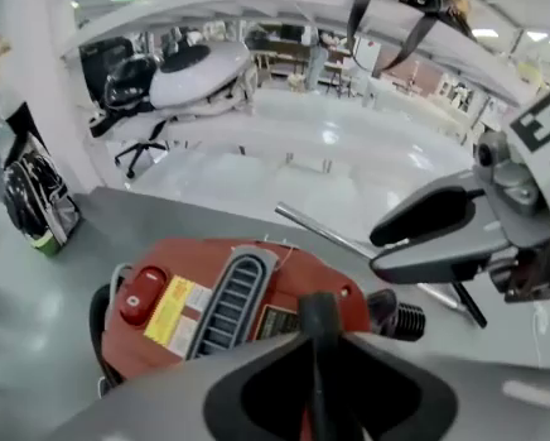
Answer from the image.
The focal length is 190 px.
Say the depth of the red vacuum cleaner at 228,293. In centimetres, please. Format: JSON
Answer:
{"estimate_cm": 11.9}
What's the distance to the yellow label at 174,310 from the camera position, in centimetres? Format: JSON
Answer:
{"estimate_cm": 15.4}
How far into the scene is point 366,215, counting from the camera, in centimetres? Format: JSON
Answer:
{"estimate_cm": 98.8}
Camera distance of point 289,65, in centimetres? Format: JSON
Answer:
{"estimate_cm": 428.9}
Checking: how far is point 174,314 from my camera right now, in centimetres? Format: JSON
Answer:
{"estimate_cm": 15.2}
